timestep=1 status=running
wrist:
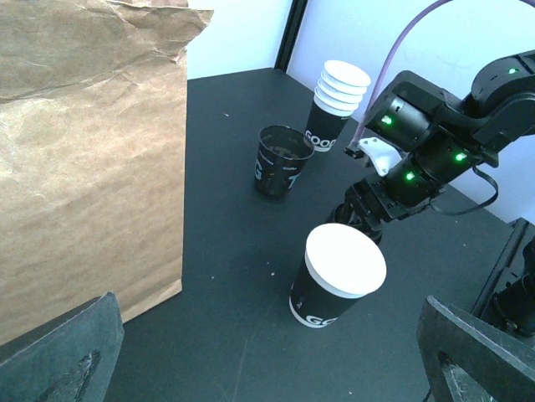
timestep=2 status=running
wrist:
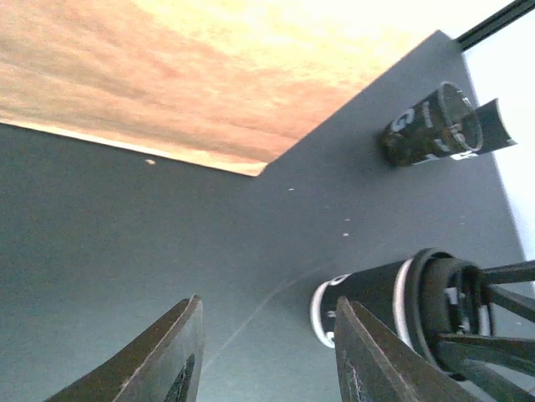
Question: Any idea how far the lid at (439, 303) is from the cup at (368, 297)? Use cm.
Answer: 5.0 centimeters

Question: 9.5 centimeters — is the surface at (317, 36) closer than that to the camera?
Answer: no

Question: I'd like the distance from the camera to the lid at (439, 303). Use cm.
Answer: 19.6 centimeters

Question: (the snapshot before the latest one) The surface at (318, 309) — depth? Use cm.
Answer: 35.5 centimeters

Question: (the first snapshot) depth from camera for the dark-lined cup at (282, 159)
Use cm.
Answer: 47.2 centimeters

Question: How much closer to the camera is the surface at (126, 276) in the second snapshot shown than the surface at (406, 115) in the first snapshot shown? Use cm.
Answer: 12.2 centimeters

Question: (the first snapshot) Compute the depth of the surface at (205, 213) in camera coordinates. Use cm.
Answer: 47.8 centimeters

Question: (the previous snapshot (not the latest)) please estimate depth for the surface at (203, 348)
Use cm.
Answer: 34.6 centimeters

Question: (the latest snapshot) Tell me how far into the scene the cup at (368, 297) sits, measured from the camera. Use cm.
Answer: 23.4 centimeters

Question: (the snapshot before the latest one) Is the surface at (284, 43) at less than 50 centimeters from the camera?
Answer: no

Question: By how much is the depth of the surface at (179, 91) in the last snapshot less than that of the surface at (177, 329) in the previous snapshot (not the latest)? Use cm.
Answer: 17.1 centimeters

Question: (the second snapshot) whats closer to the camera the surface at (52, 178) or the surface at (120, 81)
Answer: the surface at (120, 81)

